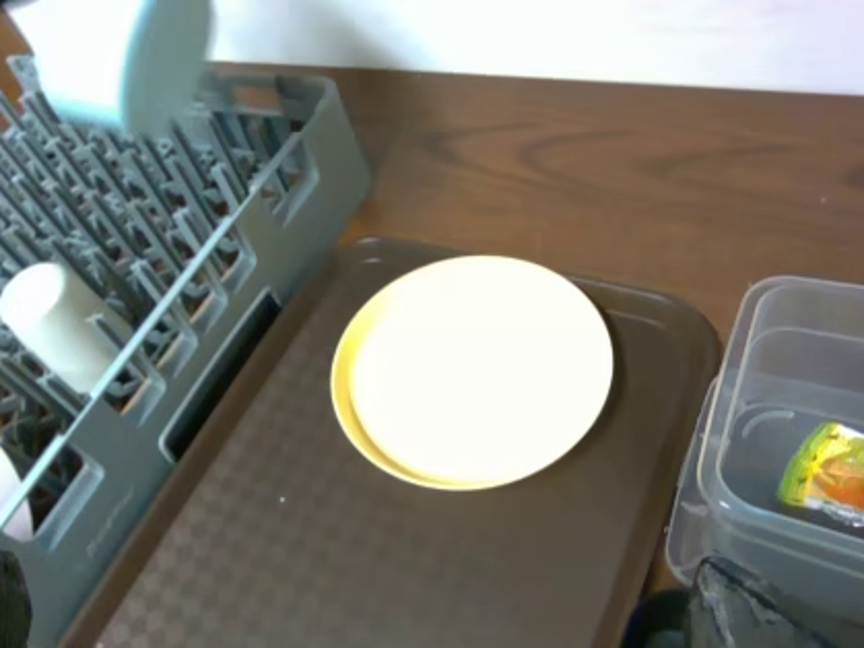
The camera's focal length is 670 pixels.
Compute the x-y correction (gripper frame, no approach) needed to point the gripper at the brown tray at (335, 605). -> 1.0 centimeters left; 22.1 centimeters down
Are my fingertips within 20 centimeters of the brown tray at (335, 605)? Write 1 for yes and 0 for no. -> 0
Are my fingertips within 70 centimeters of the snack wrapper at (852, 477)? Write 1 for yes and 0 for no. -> 1
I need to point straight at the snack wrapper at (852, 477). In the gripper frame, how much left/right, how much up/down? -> 25.4 centimeters right; 11.9 centimeters down
